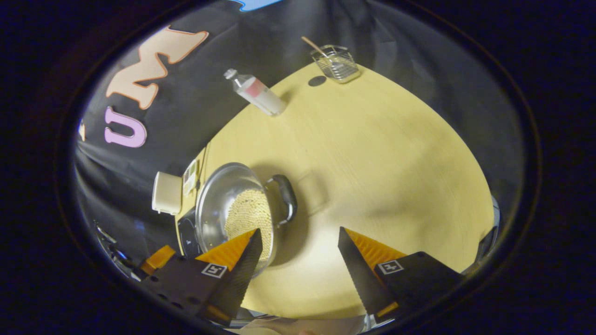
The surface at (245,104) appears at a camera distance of 49 cm.
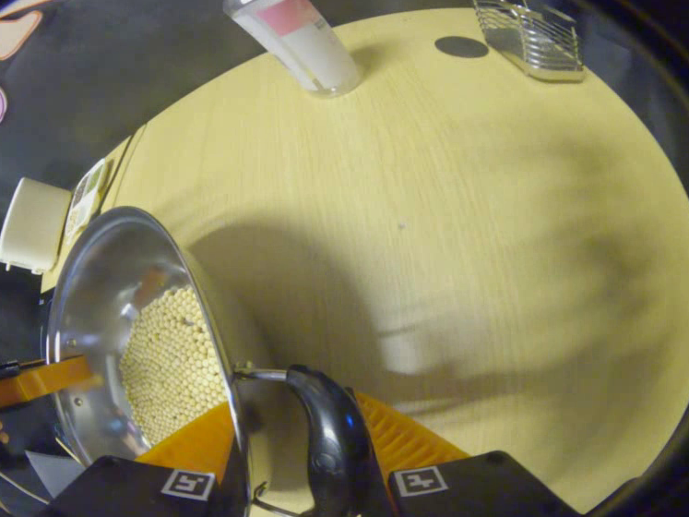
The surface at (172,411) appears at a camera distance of 19 cm.
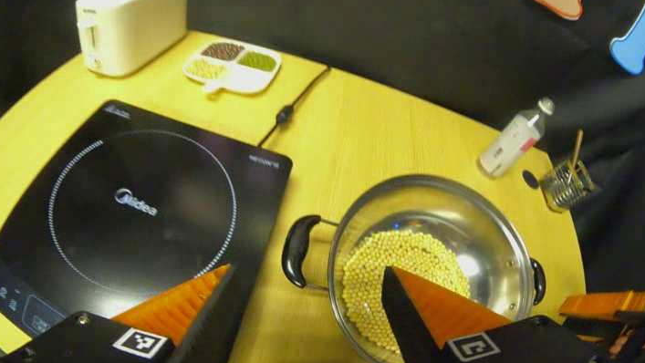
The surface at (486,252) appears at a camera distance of 33 cm.
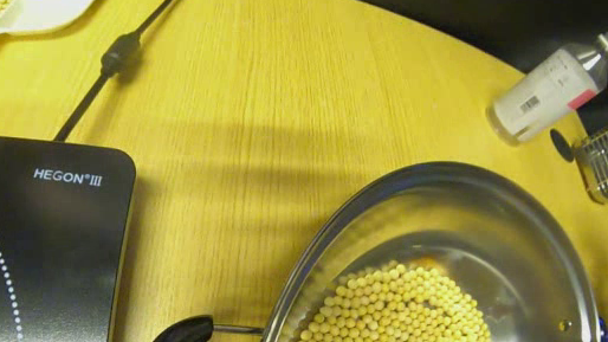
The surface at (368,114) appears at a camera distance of 32 cm.
